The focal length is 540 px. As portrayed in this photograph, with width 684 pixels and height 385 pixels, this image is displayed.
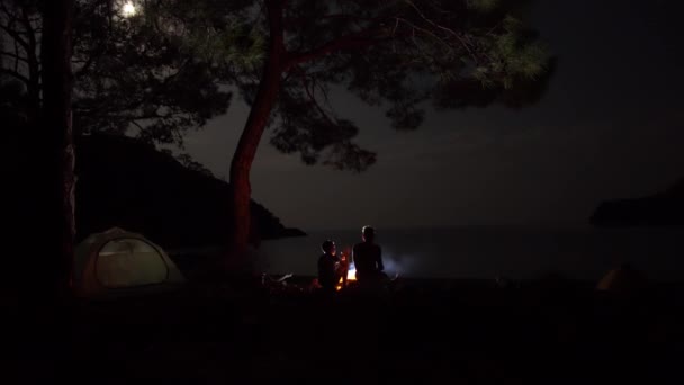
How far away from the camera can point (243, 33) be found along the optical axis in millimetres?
8297

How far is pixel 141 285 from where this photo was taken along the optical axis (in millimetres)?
8320

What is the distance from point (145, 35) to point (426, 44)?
5381mm

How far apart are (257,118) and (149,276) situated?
3167 millimetres

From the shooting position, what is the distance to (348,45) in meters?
9.70

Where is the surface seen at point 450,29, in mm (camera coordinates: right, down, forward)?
(1774, -2656, 8781)

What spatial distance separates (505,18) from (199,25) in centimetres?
492

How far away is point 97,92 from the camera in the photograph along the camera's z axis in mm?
12742

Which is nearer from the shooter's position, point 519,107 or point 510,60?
point 510,60

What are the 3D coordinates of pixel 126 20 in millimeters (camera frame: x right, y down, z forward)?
(-4237, -3374, 10570)

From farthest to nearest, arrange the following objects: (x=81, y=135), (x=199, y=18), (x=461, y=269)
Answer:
(x=461, y=269), (x=81, y=135), (x=199, y=18)

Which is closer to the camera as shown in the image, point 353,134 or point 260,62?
point 260,62

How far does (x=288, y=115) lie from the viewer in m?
11.9

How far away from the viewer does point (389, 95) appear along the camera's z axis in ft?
38.9

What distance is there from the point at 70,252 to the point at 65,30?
2.62 m

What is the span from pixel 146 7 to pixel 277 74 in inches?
94.0

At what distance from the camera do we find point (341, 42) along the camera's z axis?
31.6ft

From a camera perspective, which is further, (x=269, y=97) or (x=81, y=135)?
(x=81, y=135)

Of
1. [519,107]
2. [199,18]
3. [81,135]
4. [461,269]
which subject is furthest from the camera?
[461,269]

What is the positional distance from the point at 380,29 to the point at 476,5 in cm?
166

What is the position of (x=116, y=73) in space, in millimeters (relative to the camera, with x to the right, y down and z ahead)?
(-5223, -2748, 12445)

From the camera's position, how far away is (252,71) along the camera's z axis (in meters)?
11.1

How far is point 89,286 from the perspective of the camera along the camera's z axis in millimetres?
7723
